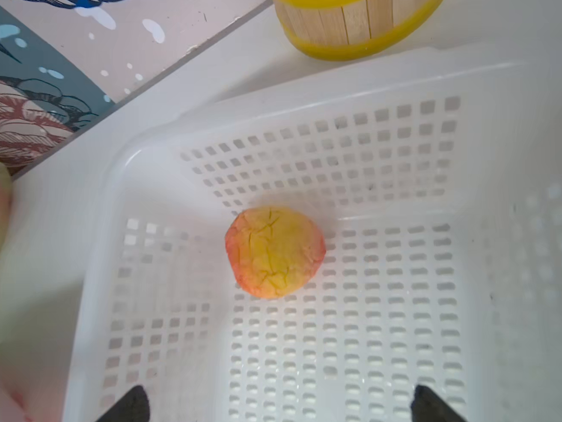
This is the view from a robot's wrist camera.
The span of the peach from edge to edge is 67 millimeters.
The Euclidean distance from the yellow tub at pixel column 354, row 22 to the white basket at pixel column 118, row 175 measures 203 millimeters.
